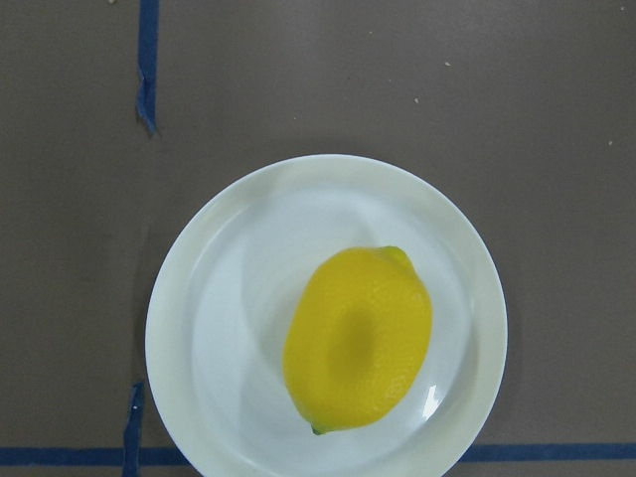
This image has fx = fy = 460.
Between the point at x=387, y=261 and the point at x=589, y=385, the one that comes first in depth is the point at x=387, y=261.
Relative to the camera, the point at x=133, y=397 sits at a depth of 244 mm.
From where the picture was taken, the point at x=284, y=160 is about 233 mm away.
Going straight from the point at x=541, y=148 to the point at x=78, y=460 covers 306 mm.
